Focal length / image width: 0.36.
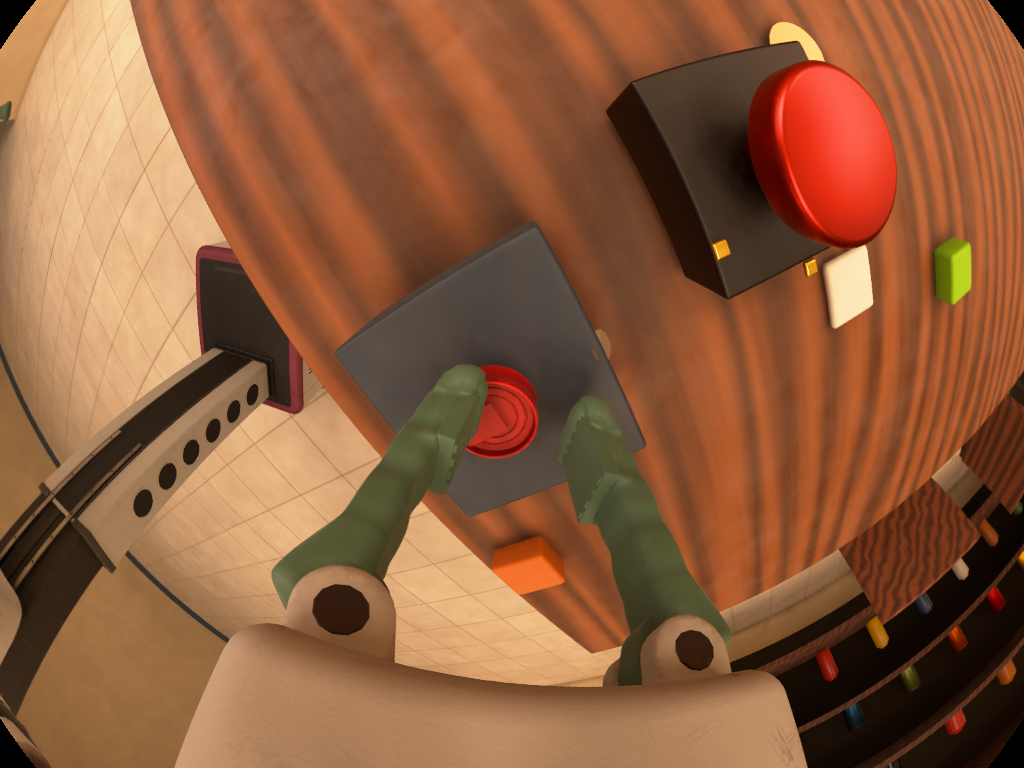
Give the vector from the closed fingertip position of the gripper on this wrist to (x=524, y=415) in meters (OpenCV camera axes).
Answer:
(0.001, 0.000, 0.008)

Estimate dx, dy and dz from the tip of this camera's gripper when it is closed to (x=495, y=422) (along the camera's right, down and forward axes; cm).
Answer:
(-1.1, 0.3, 0.8)

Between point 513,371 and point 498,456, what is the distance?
0.115 ft

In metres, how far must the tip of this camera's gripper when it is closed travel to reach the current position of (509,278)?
0.051

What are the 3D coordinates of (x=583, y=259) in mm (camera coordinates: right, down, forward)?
(39, -67, 190)

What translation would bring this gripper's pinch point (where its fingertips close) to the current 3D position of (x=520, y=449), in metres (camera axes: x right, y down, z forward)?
(-0.001, 0.014, 0.011)

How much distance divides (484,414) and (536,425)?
0.067 ft

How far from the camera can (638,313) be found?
20.2 centimetres

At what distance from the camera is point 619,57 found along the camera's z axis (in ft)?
0.442

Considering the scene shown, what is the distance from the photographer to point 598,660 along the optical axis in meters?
2.074

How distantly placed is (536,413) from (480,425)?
0.075ft

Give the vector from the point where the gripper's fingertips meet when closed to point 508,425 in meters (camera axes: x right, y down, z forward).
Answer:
(-0.006, 0.004, 0.011)

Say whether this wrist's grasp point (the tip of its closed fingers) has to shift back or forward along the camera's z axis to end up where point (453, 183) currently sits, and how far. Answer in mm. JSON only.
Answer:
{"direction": "forward", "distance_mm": 38}

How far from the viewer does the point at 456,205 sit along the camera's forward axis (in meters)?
0.178

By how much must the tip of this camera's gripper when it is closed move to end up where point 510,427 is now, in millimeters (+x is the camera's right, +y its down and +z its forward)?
(-5, 5, 11)

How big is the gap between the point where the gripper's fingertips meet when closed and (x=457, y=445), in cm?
4.3

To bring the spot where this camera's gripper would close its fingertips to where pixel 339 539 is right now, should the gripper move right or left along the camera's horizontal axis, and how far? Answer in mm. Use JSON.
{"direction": "left", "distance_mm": 37}

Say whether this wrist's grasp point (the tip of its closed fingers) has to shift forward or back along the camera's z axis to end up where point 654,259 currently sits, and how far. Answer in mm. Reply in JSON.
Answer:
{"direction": "forward", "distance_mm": 52}

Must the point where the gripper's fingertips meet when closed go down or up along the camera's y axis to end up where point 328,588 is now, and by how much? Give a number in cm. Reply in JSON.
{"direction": "down", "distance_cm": 2.1}

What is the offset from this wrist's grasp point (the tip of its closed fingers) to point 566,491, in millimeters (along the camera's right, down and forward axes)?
(36, 68, 130)
